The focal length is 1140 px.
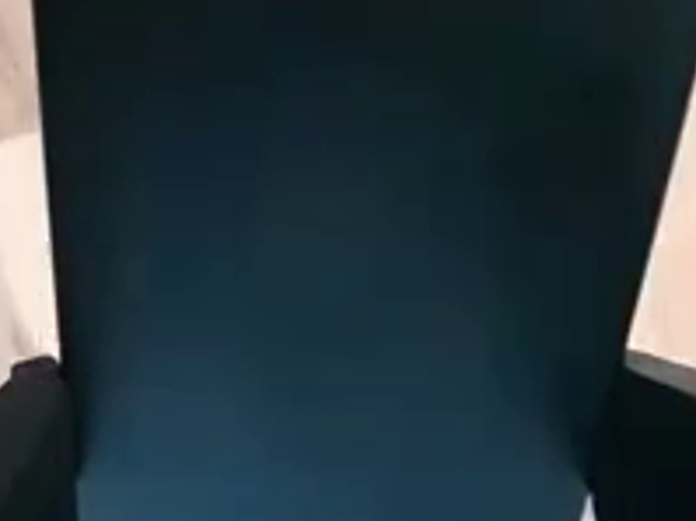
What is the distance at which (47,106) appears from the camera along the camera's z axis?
0.274ft

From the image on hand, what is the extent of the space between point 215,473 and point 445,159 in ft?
0.119

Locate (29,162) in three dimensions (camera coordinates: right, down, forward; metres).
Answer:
(-0.086, -0.026, 0.296)

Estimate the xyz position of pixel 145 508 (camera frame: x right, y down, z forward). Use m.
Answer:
(-0.019, 0.023, 0.104)

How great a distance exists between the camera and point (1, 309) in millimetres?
305

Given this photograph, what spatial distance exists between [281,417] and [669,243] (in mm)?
281

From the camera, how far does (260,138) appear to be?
0.085m

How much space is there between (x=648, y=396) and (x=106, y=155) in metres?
0.048

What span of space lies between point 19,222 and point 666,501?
9.32 inches

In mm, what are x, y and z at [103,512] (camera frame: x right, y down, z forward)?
(-23, 23, 104)

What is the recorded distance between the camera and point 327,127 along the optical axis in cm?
8.5

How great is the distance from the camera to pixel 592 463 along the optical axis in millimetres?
105

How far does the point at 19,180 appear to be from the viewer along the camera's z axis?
29.7 centimetres

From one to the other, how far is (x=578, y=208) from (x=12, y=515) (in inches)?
1.90

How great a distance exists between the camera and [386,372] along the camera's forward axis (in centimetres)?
9.8

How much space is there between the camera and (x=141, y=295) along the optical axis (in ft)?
0.302

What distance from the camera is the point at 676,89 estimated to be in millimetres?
86
